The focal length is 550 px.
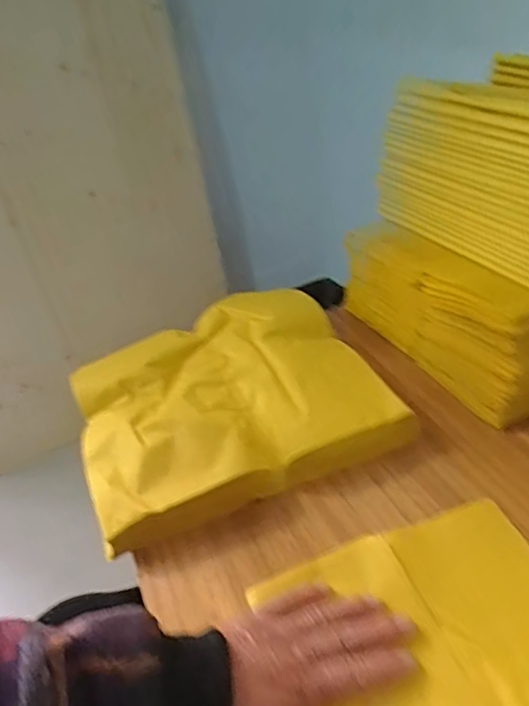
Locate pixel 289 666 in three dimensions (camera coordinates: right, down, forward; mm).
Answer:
(15, 194, 341)

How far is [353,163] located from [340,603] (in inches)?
35.42

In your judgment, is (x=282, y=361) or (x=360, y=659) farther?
(x=282, y=361)

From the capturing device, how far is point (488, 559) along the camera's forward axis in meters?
0.398

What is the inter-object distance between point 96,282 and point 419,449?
700 millimetres

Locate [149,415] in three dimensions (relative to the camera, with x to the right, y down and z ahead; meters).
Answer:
(-0.110, 0.059, 0.524)

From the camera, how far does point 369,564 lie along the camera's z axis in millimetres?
414

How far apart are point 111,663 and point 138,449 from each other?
0.688 ft

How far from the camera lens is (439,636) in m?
0.371

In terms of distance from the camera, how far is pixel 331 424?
19.66 inches

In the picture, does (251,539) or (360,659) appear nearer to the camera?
(360,659)

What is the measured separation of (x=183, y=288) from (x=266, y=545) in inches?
29.50

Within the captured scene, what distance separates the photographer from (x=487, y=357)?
49.4cm

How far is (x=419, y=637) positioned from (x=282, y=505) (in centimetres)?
15.1

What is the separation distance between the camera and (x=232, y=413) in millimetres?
516

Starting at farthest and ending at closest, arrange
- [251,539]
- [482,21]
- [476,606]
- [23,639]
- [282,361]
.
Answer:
[482,21], [282,361], [251,539], [476,606], [23,639]

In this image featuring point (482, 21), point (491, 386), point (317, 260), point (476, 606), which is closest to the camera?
point (476, 606)

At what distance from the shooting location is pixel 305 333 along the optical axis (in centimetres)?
59.4

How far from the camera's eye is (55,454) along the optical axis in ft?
3.756

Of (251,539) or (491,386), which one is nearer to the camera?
(251,539)

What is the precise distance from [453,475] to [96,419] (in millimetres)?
338

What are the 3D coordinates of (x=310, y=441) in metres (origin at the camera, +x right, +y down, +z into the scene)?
(0.041, 0.079, 0.490)

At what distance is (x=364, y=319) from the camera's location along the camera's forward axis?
0.659 meters
